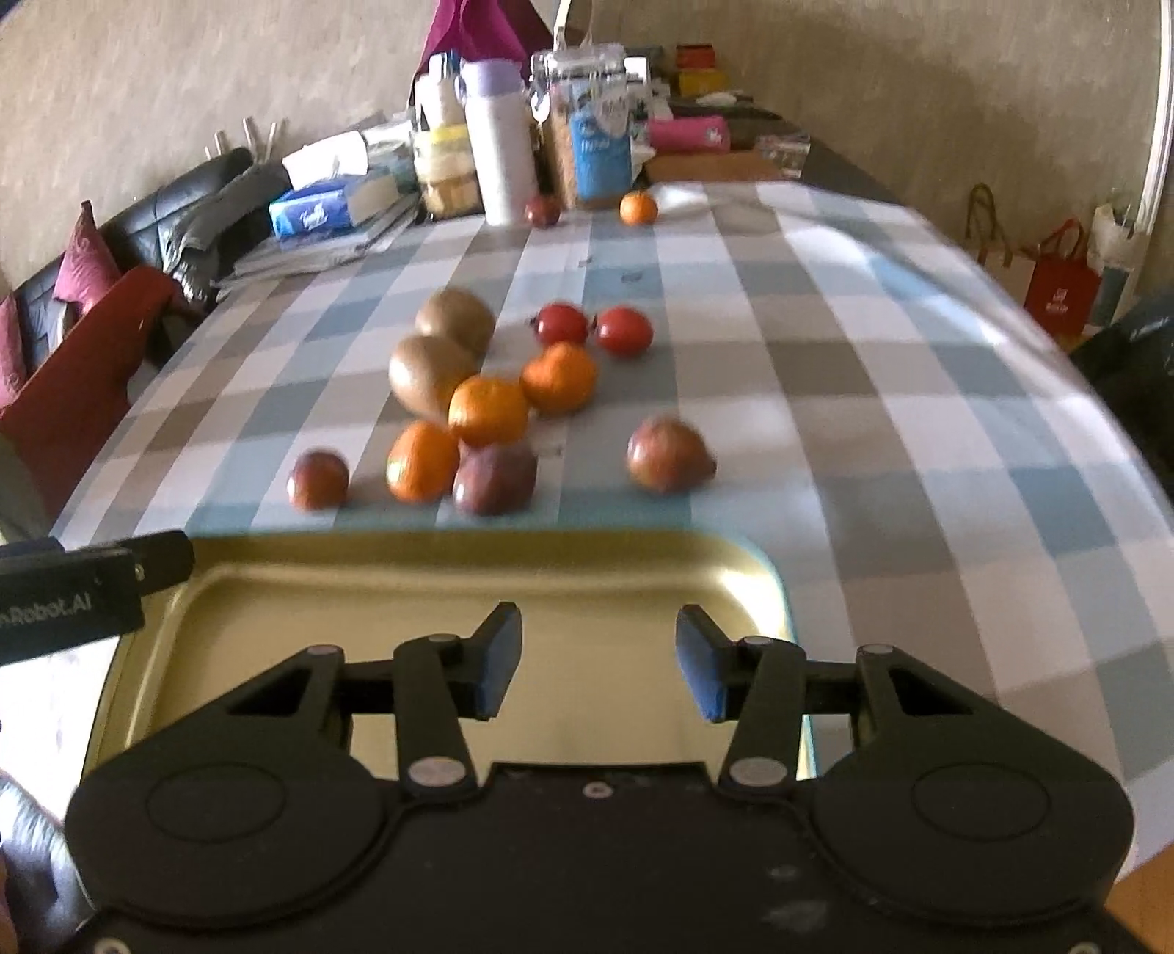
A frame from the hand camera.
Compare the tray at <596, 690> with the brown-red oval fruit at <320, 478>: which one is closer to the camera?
The tray.
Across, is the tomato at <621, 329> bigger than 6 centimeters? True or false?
False.
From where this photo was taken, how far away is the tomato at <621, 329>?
33.7 centimeters.
